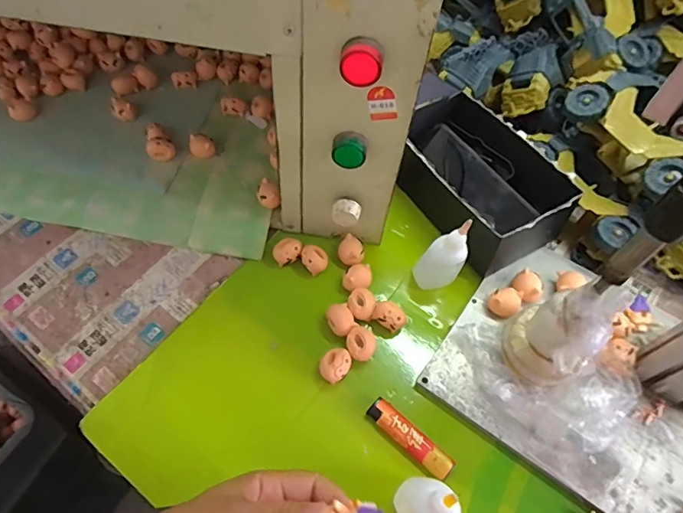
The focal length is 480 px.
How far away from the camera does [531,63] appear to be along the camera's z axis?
56.1 centimetres

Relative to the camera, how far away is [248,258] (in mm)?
491

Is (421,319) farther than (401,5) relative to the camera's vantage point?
Yes

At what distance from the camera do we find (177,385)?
0.419 meters

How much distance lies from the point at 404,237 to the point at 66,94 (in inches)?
19.02

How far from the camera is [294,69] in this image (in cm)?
33.7

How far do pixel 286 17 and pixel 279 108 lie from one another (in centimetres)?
7.7

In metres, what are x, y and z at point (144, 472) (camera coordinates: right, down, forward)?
(-0.164, 0.179, 0.387)

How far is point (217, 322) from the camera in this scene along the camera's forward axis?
0.452m

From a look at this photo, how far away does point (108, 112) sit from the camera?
570 millimetres

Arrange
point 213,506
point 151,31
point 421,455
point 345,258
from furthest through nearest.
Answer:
point 345,258 > point 421,455 > point 151,31 > point 213,506

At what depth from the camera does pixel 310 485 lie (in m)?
0.316

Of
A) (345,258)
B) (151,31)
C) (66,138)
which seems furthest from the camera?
(66,138)

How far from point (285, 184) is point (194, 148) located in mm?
164

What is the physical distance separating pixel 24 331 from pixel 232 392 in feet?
0.698

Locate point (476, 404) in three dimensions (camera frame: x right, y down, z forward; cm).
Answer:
(11.6, 12.9, 42.0)

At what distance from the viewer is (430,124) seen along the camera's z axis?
549mm

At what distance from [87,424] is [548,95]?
0.575 m

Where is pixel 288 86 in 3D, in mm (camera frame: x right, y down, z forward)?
(-40, -126, 351)

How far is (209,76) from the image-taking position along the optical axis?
2.008 feet

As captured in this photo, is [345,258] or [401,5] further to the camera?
[345,258]

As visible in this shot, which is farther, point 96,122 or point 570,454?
point 96,122

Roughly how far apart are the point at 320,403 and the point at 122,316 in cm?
21.1
